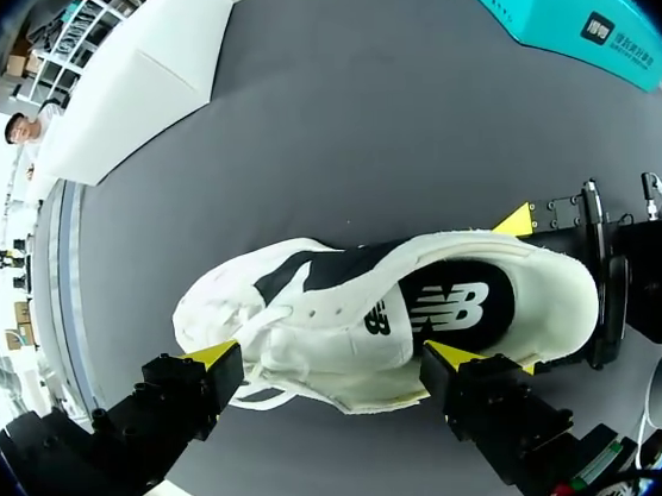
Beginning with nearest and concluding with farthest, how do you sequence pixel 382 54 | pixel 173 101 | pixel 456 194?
pixel 456 194 → pixel 382 54 → pixel 173 101

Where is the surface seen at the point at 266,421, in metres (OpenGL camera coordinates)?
(-0.069, -0.184, -0.214)

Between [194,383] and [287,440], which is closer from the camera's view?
[194,383]

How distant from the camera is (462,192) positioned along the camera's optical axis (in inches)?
7.10

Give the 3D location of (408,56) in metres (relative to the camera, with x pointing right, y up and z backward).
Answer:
(0.080, 0.200, -0.196)

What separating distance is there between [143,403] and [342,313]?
8.2 cm

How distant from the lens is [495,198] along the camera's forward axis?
172 mm

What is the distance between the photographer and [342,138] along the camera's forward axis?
209 mm

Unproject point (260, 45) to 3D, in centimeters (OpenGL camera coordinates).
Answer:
(-9.6, 27.3, -24.7)

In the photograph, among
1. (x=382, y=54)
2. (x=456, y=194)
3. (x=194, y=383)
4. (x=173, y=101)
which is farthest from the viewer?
(x=173, y=101)

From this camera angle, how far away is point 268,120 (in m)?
0.232

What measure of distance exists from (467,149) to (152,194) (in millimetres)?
373

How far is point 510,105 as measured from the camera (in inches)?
6.60

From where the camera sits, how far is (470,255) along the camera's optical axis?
11.0cm

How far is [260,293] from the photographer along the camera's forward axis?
0.479ft

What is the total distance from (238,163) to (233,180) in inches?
0.72

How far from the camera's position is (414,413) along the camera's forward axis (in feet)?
0.581

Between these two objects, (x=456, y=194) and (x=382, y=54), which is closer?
(x=456, y=194)

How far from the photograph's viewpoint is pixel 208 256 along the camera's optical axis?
240mm

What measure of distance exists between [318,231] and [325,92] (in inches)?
5.60

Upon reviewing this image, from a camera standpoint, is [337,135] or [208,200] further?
[208,200]

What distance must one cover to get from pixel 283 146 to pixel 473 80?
204 mm

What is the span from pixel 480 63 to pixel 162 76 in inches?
13.54
